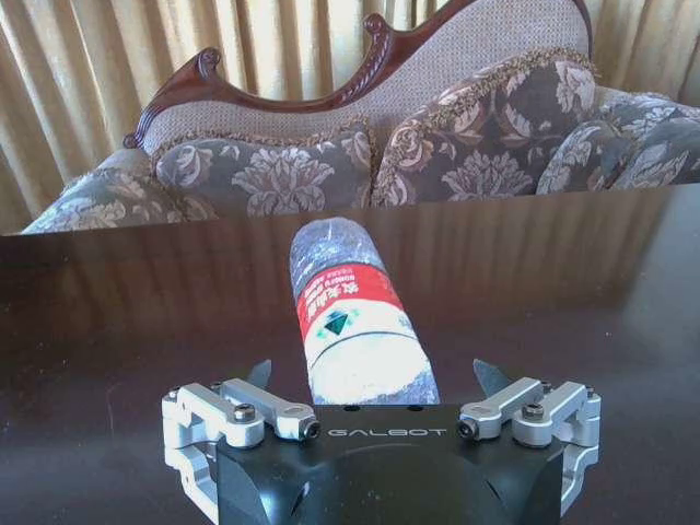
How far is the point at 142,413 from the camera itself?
25.6cm

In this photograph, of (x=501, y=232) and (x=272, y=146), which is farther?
(x=272, y=146)

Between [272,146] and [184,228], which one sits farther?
[272,146]

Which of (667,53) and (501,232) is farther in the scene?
(667,53)

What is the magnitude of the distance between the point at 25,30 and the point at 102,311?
206.1 cm

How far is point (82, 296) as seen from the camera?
0.361 m

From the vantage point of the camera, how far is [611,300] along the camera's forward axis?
333mm

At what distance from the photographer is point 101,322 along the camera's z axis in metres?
0.331

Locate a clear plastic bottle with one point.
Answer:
(348, 312)

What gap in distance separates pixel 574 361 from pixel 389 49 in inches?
58.32

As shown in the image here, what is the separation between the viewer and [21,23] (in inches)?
68.16

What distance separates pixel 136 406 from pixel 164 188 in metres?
1.184

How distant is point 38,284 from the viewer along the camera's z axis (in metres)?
0.377

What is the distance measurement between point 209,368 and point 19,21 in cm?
217.9

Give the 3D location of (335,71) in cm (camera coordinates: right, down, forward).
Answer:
(-7.8, -91.7, 200.3)

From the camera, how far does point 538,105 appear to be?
4.421 ft

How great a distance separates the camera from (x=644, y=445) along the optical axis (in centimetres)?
22.9

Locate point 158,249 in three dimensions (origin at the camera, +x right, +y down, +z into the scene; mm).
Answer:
(-192, -18, 425)
